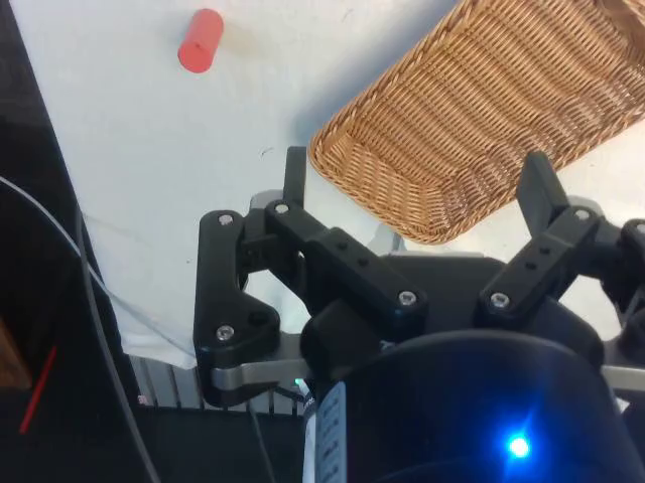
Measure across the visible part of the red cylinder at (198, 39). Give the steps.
Real size ≈ 2.7 cm
Edges: (186, 34), (217, 47)
Apparent size = √((217 - 186)² + (47 - 34)²) = 34 px
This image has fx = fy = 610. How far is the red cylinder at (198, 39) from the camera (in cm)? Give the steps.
Depth = focal length · real size / apparent size = 610 · 2.7 / 34 = 48.4 cm
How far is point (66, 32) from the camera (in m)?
0.57
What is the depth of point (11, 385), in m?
1.09
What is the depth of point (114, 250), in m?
0.79
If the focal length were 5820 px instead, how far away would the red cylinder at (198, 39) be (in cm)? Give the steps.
Depth = focal length · real size / apparent size = 5820 · 2.7 / 34 = 462.2 cm
